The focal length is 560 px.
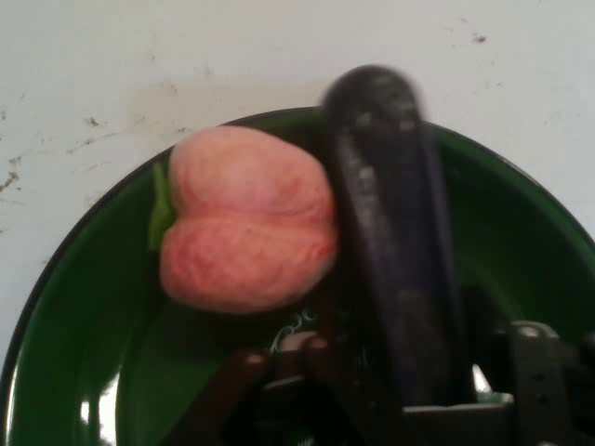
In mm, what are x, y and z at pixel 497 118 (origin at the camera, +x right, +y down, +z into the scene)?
(96, -50, 272)

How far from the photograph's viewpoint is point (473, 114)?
0.273 meters

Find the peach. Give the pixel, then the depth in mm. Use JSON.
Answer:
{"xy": [247, 218], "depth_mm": 198}

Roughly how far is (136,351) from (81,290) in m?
0.033

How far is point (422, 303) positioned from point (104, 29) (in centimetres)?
23.6

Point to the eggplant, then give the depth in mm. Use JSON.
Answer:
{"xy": [390, 242], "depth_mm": 170}

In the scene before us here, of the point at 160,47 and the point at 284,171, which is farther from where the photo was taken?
the point at 160,47

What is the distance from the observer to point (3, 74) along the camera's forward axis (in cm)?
29.5

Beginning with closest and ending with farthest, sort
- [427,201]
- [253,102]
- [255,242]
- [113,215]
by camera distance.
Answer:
[427,201], [255,242], [113,215], [253,102]

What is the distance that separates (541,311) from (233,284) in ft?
0.394

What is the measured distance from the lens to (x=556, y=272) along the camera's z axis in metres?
0.214

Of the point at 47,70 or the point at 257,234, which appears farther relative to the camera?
the point at 47,70

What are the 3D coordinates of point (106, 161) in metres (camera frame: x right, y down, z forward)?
(-0.091, -0.029, 0.270)

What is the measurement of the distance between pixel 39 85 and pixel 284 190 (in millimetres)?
167

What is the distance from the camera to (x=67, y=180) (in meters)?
0.266

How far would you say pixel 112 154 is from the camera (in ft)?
0.890

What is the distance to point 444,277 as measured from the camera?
6.59 inches

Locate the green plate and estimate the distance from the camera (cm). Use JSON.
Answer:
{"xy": [83, 344], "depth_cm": 21.8}

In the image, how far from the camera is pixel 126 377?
8.75 inches

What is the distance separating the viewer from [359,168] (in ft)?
0.572
